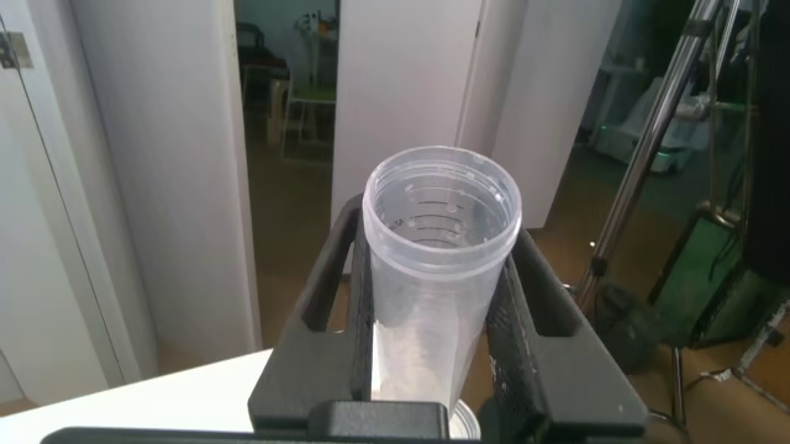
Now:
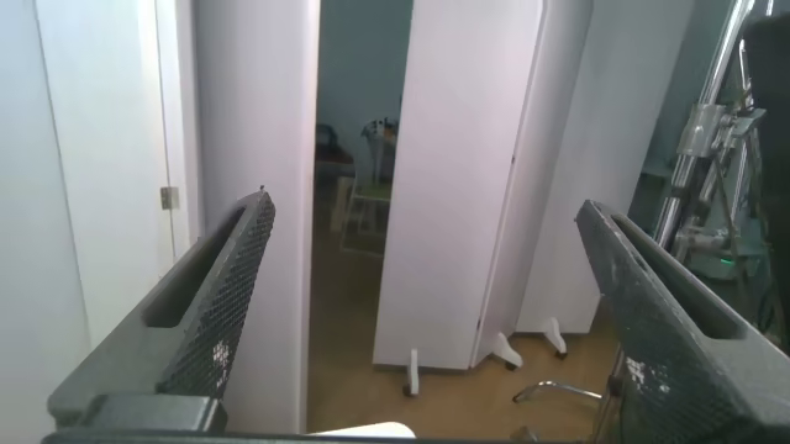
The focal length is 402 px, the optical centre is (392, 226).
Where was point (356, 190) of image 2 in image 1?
[292, 93]
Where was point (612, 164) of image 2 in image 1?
[578, 42]
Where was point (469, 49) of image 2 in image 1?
out of view
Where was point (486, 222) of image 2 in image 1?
[449, 107]
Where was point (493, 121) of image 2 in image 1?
out of view
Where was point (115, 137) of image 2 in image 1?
out of view
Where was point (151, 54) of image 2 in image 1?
out of view
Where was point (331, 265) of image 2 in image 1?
[272, 178]
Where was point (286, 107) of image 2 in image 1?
out of view
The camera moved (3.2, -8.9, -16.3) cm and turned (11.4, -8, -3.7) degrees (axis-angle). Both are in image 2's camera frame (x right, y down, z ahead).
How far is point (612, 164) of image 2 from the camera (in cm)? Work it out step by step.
Match in image 1: (578, 42)
Lens distortion: small
With the camera's turn undone = (578, 42) rotated by (-11.4, 8, 3.7) degrees = (645, 136)
Parallax in x = 645 - 612 = 33 px
Pixels from centre = 645 - 392 = 253 px
Depth = (focal length * move right - pixels from centre * move ahead) / parallax = (402 * 3.2 - 253 * (-16.3)) / 33 = (1286.4 - (-4123.9)) / 33 = 5410.3 / 33 = 163.9 cm
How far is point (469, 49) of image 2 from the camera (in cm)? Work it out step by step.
Match in image 1: out of view, so can't triangulate
Estimated depth ≈ 119.9 cm
